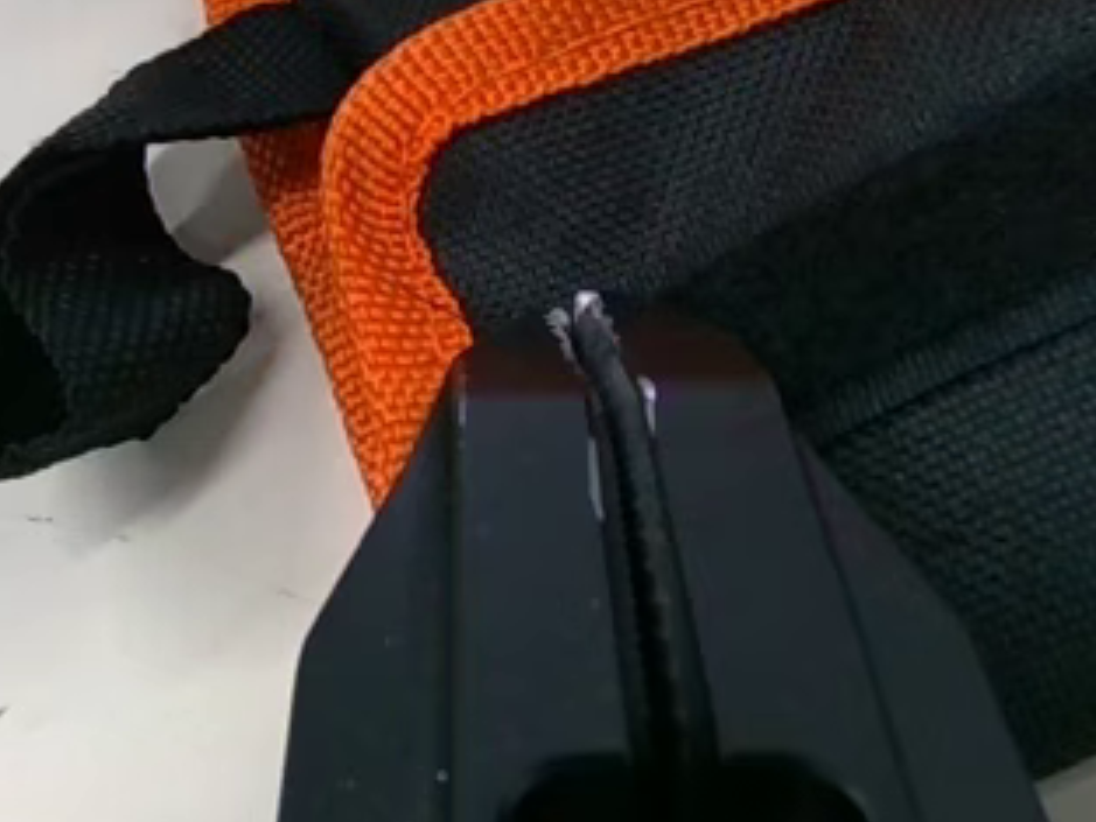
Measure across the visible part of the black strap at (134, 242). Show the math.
True span ≈ 2.4 cm
Edges: (38, 146), (236, 344)
Span in the image = √((236 - 38)² + (344 - 146)²) = 280 px
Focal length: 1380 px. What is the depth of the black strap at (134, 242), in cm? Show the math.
Depth = focal length · true span / span in the image = 1380 · 2.4 / 280 = 11.8 cm
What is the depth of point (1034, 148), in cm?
9.9
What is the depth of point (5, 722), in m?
0.11
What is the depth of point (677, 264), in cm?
10.3
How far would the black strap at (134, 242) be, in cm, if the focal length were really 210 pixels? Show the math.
Depth = focal length · true span / span in the image = 210 · 2.4 / 280 = 1.8 cm
